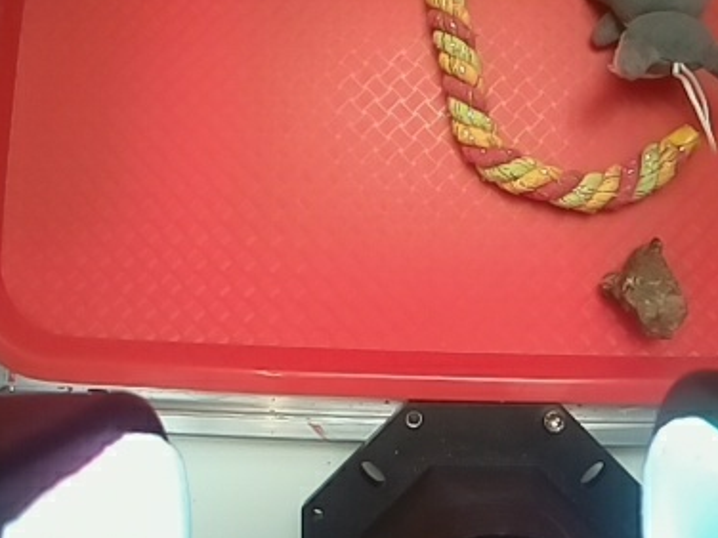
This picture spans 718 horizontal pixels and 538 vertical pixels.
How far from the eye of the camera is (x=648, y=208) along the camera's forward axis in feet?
0.94

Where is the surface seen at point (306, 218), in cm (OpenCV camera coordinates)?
(-2.5, -2.4, 29.9)

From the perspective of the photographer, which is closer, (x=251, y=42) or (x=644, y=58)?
(x=644, y=58)

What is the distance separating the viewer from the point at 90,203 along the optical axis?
0.31 meters

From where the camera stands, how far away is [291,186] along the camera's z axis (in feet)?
0.98

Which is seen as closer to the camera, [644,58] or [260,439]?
[644,58]

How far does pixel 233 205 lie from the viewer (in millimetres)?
302

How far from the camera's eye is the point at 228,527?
0.30 metres

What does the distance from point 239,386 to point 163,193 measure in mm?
98

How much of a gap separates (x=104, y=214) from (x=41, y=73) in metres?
0.08

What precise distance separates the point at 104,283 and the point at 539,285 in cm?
20.6

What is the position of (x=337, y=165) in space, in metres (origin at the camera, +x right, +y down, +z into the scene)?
(-0.011, -0.049, 0.298)

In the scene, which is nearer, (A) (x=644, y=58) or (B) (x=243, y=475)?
(A) (x=644, y=58)

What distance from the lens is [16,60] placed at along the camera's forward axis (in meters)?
0.31

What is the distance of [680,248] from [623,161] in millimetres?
49

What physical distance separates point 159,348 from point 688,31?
10.80 inches

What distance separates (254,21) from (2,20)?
12.8cm

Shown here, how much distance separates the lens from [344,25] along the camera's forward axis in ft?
0.98

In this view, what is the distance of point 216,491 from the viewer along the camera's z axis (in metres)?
0.30

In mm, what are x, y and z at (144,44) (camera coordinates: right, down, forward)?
(-107, -110, 305)

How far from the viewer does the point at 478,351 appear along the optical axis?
29.5 centimetres
